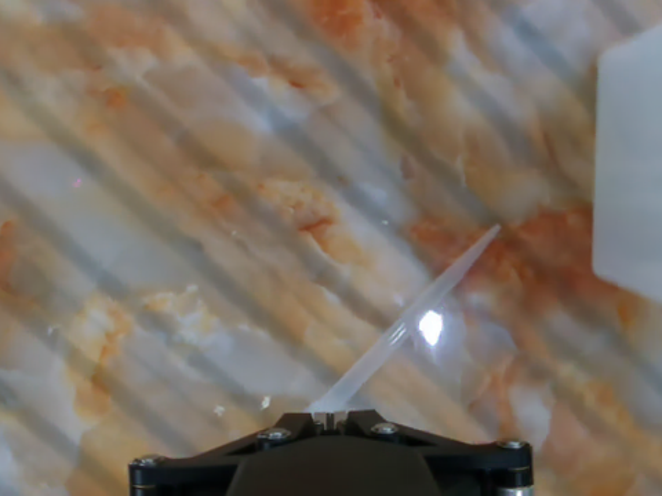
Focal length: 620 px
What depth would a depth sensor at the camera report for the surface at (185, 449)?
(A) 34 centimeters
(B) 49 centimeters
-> A
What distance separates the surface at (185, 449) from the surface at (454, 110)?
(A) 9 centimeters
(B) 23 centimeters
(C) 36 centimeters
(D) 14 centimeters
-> B
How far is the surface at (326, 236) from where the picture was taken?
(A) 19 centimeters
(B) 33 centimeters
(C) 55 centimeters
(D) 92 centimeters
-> B
